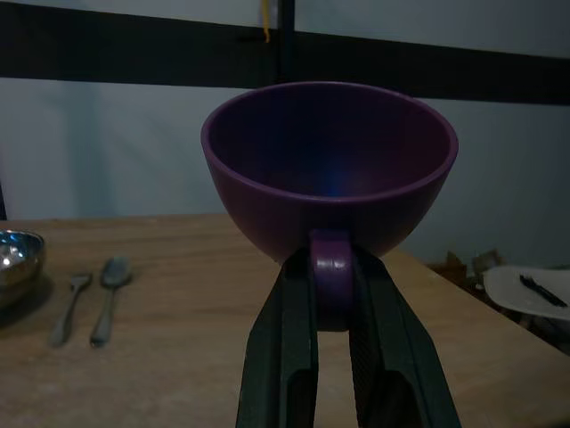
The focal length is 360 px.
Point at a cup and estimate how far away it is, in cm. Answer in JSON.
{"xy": [327, 167], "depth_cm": 18.3}
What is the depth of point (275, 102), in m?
0.160
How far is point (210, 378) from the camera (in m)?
0.327
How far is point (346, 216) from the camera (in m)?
0.101
